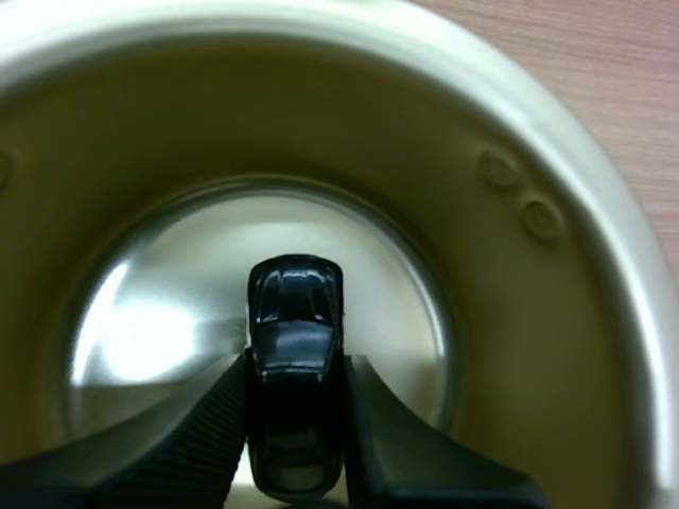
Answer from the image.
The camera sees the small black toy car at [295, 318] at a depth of 0.106 m.
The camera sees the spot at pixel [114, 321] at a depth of 0.127 m.
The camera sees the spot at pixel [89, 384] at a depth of 0.125 m.
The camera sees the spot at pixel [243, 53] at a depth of 0.077 m.
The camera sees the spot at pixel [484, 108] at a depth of 0.080 m.
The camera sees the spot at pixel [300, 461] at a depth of 0.110 m.
